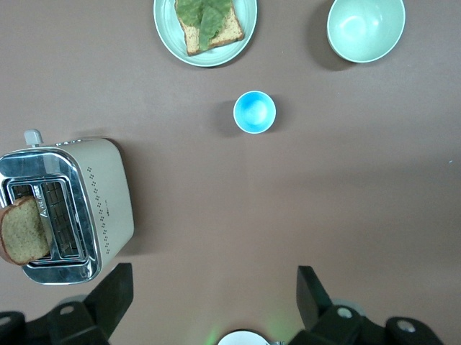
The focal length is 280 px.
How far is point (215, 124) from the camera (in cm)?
60.2
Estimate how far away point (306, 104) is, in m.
0.582
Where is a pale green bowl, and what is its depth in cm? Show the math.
Position in the image: (364, 28)
Edge pixels: (327, 31), (402, 31)
Span in the image = 402 - 327 = 75 px
Actual span ≈ 13.1 cm
Depth = focal length * actual span / span in the image = 280 * 13.1 / 75 = 48.9 cm
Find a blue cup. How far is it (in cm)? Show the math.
Position in the image: (255, 107)
Edge pixels: (254, 90), (254, 133)
Span in the image = 133 - 90 = 43 px
Actual span ≈ 8.2 cm
Depth = focal length * actual span / span in the image = 280 * 8.2 / 43 = 53.4 cm
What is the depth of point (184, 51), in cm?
55.9
